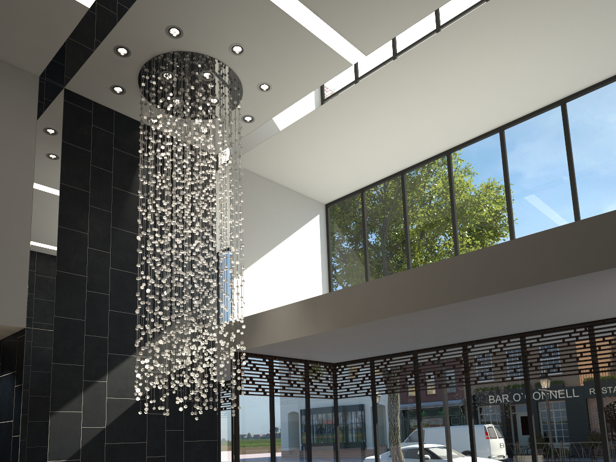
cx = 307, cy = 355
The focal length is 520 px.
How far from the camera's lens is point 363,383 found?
29.4 ft

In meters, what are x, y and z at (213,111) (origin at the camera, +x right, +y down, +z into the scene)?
(-1.19, -3.09, 6.56)

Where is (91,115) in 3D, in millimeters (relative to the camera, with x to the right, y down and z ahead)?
(-2824, -3132, 6774)

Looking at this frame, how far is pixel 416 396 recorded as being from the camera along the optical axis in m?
8.28

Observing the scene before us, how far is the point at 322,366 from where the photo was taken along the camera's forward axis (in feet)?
30.8

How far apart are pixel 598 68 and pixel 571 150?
3.21ft

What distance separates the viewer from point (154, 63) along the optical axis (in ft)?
20.3

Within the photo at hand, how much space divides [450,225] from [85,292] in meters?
5.44

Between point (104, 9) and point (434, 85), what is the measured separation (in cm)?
400

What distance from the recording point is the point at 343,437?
927 centimetres

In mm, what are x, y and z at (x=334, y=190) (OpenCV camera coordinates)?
(492, -3034, 9524)

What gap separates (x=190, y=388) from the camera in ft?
24.0

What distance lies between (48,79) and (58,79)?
123 mm

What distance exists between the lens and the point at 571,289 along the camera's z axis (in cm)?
502

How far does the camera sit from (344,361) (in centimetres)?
930

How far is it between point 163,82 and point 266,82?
1.32 m

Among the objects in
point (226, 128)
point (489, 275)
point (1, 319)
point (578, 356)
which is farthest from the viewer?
point (226, 128)

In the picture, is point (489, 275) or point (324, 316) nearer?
point (489, 275)

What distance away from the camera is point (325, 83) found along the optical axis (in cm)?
664

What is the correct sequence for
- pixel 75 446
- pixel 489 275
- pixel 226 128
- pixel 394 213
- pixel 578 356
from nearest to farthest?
pixel 489 275 → pixel 75 446 → pixel 578 356 → pixel 226 128 → pixel 394 213

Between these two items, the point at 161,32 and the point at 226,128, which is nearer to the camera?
the point at 161,32

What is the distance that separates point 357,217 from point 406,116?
2364 mm
